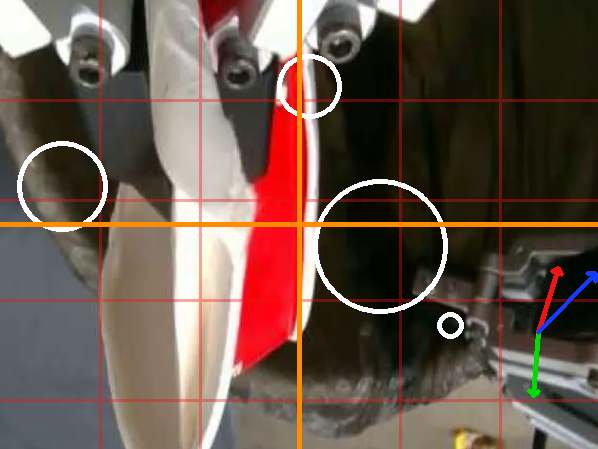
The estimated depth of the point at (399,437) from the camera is 1459 millimeters.
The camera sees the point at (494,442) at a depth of 1429 millimeters.
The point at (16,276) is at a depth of 456 millimeters.
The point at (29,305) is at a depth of 488 millimeters.
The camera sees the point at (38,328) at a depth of 518 millimeters.
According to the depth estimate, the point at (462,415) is 1338 millimeters from the camera.
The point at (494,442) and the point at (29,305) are 1288 millimeters apart.
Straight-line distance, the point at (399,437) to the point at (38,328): 1151 millimeters.
